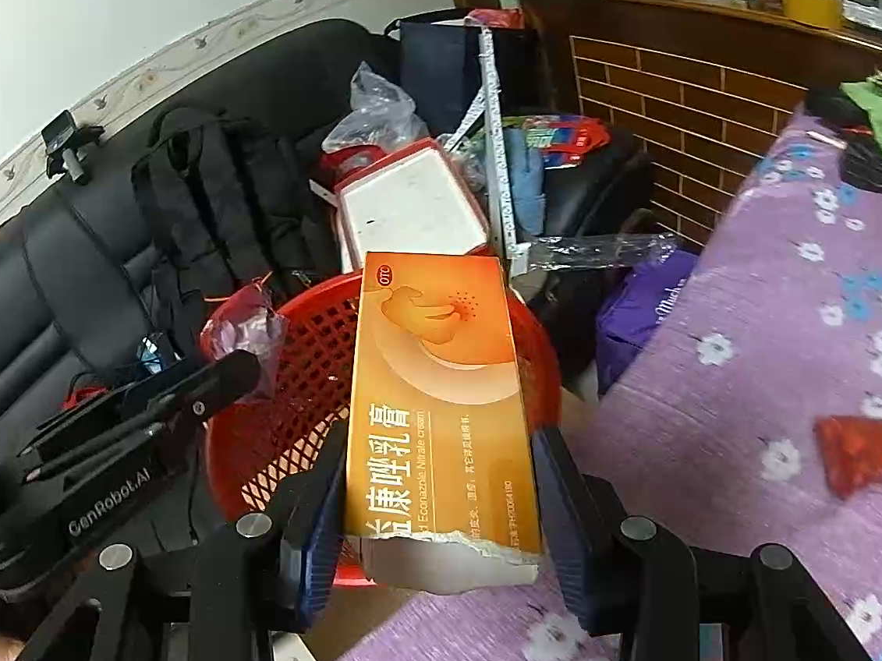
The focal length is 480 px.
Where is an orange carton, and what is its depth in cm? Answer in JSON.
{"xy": [439, 460], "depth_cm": 10.8}
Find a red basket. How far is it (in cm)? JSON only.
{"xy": [256, 442], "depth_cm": 28.8}
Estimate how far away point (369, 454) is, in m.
0.106
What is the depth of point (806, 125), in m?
0.395
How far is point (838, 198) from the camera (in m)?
0.310
